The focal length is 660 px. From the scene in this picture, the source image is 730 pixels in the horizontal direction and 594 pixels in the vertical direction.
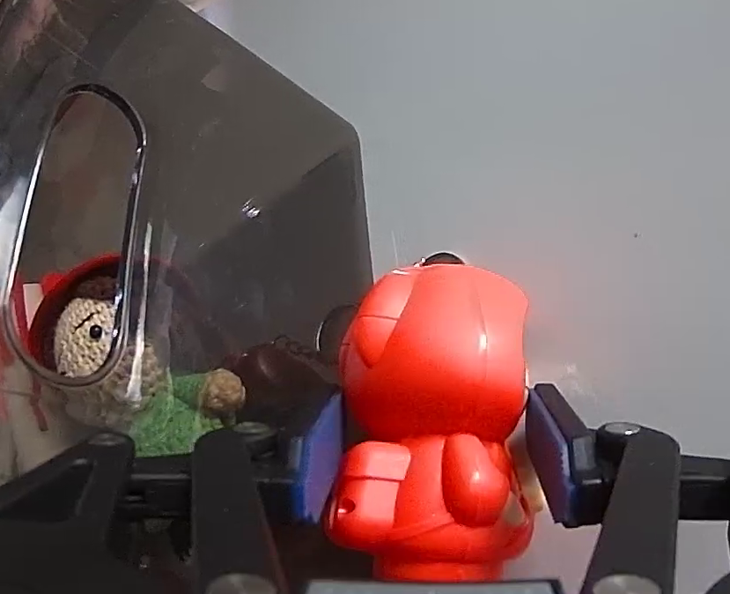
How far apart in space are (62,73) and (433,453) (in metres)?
0.129

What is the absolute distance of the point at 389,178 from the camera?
24.0cm

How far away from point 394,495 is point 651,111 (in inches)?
4.94

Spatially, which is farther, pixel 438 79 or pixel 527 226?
pixel 438 79

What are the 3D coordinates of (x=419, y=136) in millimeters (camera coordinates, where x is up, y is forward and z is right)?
(59, 236, 20)

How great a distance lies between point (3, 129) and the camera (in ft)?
0.433

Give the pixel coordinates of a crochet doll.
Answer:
[97, 341]

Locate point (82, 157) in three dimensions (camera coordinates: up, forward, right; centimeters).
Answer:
(3.4, 15.2, -7.2)

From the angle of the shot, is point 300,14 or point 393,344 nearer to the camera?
point 393,344

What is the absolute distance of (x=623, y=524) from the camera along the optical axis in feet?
0.230

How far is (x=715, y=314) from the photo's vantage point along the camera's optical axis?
142mm

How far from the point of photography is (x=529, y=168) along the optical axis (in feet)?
0.640

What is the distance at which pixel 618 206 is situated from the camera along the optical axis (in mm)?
169

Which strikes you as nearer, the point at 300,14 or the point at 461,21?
the point at 461,21

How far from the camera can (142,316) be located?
15.0cm

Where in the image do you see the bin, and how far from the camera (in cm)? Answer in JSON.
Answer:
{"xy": [150, 145], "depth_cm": 17.0}

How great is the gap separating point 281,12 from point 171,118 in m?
0.206

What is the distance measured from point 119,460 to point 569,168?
0.487 feet

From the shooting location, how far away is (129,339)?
0.145m
